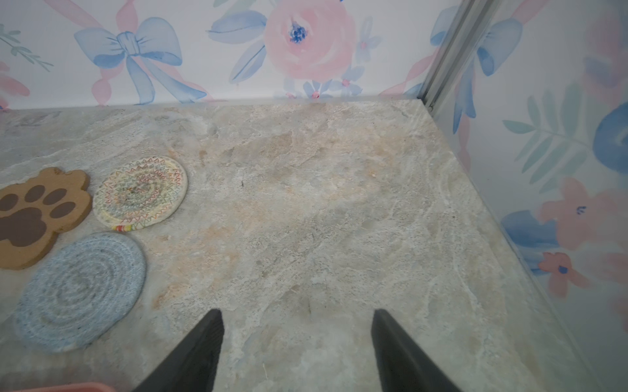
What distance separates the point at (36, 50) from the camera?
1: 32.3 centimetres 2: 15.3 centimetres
1
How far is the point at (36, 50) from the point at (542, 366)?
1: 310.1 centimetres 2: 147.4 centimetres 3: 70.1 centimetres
3
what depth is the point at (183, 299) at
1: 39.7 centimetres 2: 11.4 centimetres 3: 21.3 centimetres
3
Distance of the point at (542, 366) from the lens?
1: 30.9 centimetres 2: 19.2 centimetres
2
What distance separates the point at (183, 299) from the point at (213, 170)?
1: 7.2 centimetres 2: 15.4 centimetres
2
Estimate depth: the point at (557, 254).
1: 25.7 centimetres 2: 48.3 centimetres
1
